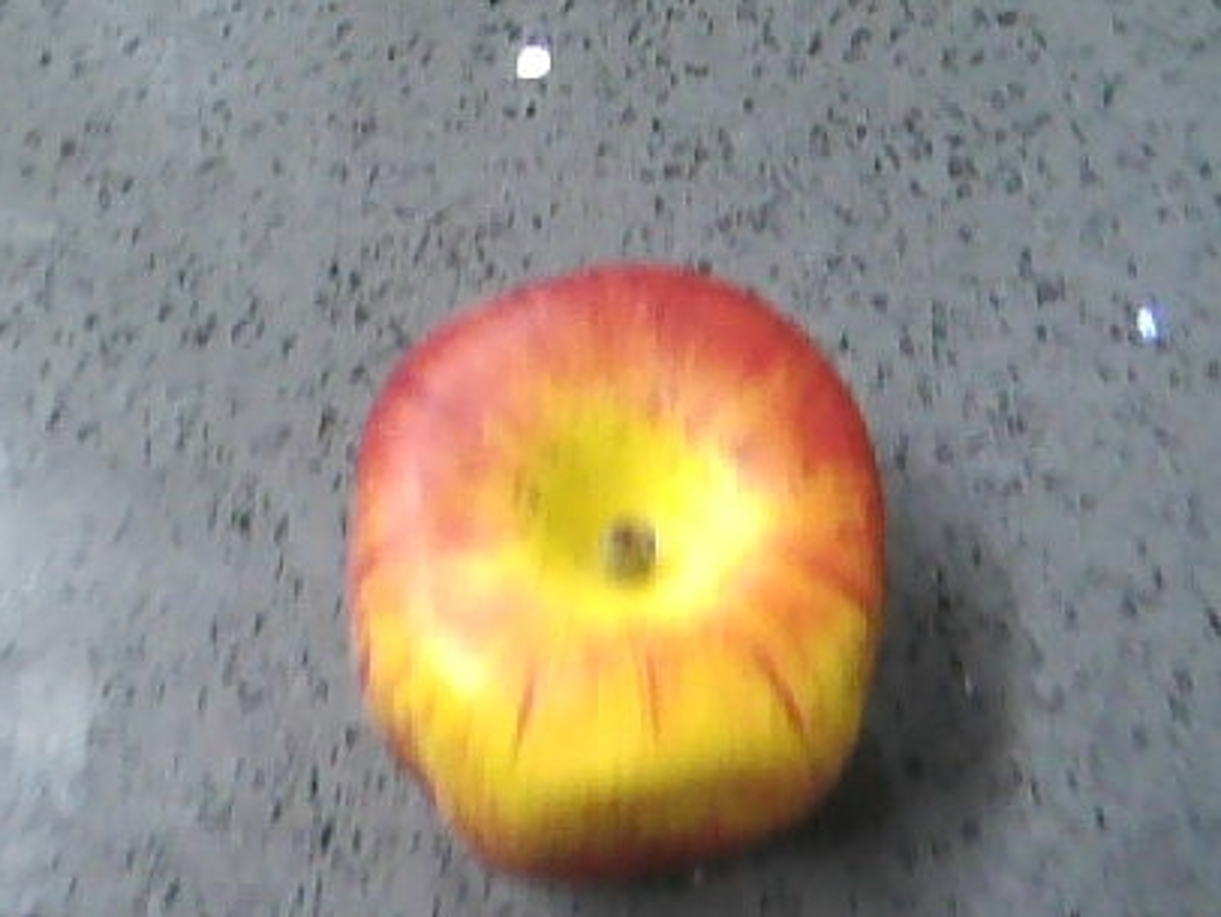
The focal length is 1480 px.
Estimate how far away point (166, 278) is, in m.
0.239
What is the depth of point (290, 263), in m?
0.240
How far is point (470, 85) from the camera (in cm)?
24.9
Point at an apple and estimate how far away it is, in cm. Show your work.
Pixel: (621, 515)
Edges: (616, 266), (616, 873)
Apparent span = 873 - 266 = 607 px
Actual span ~ 7.1 cm
Depth = focal length * actual span / apparent span = 1480 * 7.1 / 607 = 17.3 cm
